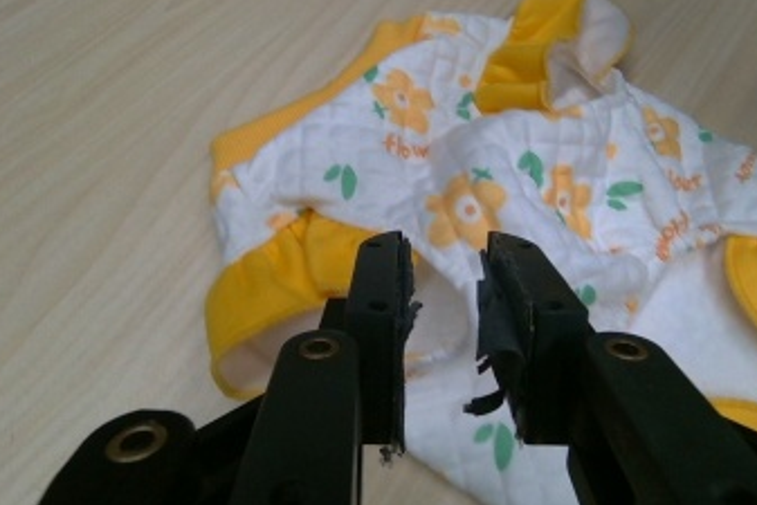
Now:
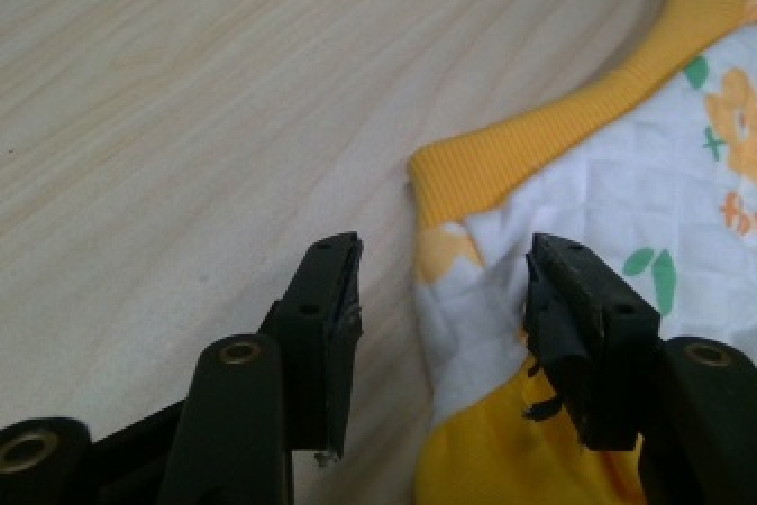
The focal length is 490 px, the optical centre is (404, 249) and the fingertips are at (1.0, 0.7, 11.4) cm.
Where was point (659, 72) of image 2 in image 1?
[352, 78]
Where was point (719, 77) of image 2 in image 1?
[385, 75]
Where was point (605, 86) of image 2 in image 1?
[322, 90]
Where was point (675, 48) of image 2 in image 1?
[366, 62]
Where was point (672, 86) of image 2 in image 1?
[355, 83]
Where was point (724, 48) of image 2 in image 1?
[389, 59]
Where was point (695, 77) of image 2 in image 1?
[369, 76]
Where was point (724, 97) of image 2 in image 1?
[387, 85]
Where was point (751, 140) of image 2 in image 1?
[410, 106]
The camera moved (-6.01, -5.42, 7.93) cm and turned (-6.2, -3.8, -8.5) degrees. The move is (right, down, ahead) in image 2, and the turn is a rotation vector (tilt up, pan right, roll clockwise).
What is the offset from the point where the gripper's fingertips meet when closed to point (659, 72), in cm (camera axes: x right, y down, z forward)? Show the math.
Match in image 1: (352, 78)
Lens distortion: small
With the camera's turn undone = (352, 78) rotated by (6.2, 3.8, 8.5) degrees = (414, 13)
Shift in x = 414 - 659 = -245 px
Pixels from centre = 414 - 404 = 10 px
Depth = (focal length * move right - pixels from centre * move ahead) / shift = (490 * (-6.01) - 10 * 7.93) / (-245) = (-2944.9 - 79.3) / (-245) = -3024.2 / (-245) = 12.3 cm
Right of the camera = (x - centre x) * depth / focal length = (659 - 404) * 12.3 / 490 = 6.4 cm
Down from the camera = (y - centre y) * depth / focal length = (72 - 249) * 12.3 / 490 = -4.4 cm
Offset = (right, down, depth) - fingertips = (6.4, -4.4, 12.3) - (1.0, 0.7, 11.4) = (5.4, -5.1, 0.9) cm
If I closed now, would that point be between the fingertips? no
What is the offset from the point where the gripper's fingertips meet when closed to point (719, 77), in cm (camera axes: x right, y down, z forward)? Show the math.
Match in image 1: (385, 75)
Lens distortion: small
With the camera's turn undone = (385, 75) rotated by (6.2, 3.8, 8.5) degrees = (449, 14)
Shift in x = 449 - 719 = -270 px
Pixels from centre = 449 - 404 = 45 px
Depth = (focal length * move right - pixels from centre * move ahead) / shift = (490 * (-6.01) - 45 * 7.93) / (-270) = (-2944.9 - 356.85) / (-270) = -3301.75 / (-270) = 12.2 cm
Right of the camera: about 8.0 cm
Down from the camera: about -4.3 cm
Offset = (right, down, depth) - fingertips = (8.0, -4.3, 12.2) - (1.0, 0.7, 11.4) = (7.0, -5.0, 0.8) cm
If I closed now, would that point be between the fingertips? no
